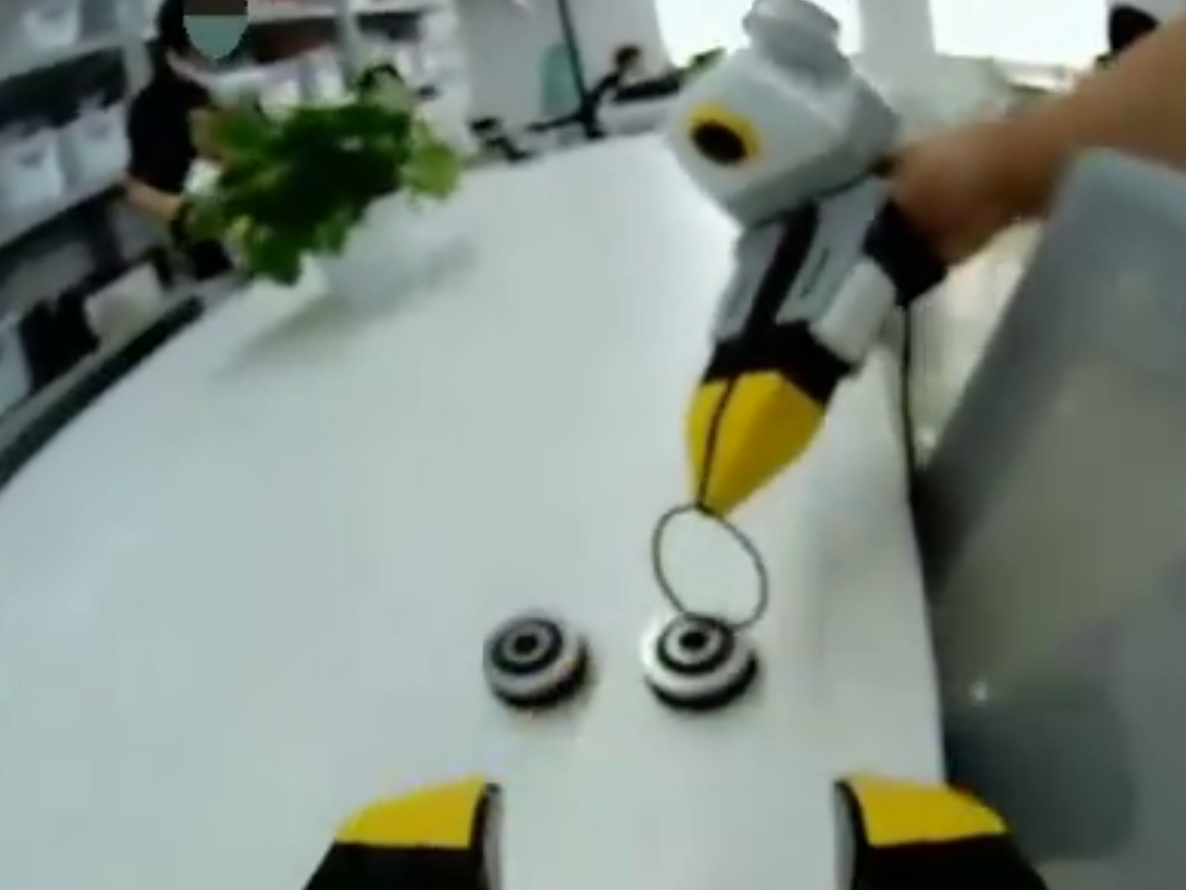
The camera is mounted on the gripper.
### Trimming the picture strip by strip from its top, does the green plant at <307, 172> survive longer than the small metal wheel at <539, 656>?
no

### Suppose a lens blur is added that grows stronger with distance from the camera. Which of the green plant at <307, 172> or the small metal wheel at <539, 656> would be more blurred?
the green plant

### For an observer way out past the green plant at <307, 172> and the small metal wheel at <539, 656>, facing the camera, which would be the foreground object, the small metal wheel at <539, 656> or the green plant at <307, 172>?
the green plant

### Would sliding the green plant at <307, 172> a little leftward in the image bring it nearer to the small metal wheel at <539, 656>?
no

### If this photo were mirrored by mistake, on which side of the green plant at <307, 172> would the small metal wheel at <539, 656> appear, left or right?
left

